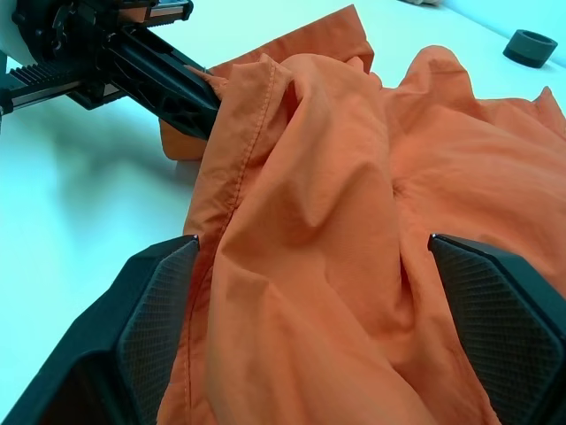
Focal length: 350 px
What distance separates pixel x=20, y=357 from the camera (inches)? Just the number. 4.9
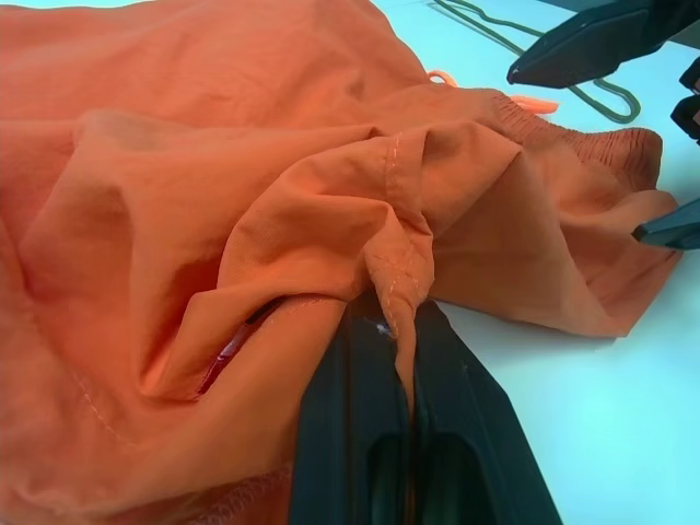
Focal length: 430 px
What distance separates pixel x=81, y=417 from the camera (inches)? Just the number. 3.6
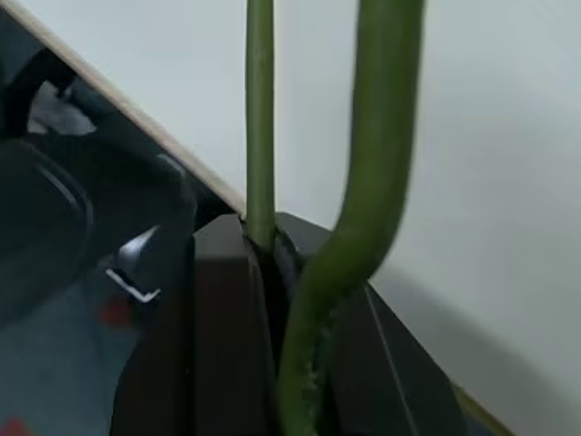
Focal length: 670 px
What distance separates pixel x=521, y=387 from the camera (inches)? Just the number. 5.1
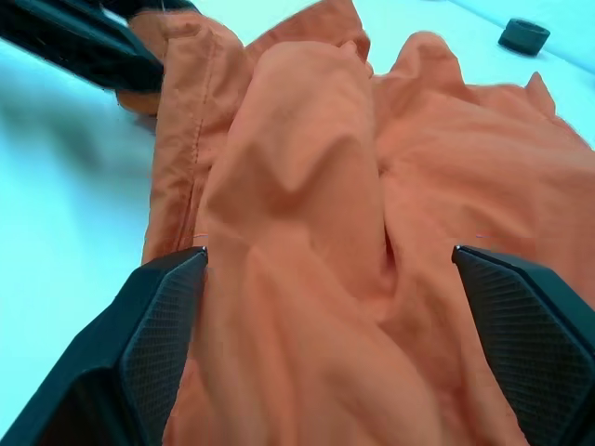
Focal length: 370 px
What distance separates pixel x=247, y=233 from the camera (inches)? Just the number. 4.6
